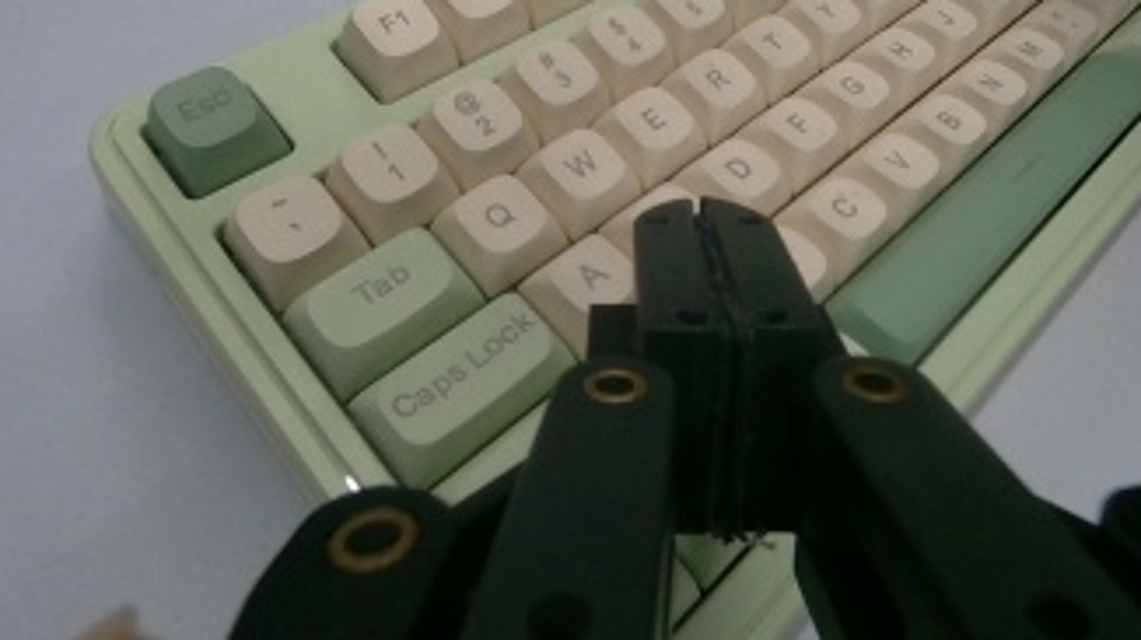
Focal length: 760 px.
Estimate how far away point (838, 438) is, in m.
0.061
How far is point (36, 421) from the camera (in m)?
0.134
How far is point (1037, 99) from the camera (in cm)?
17.6
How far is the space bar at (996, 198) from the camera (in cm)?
14.5
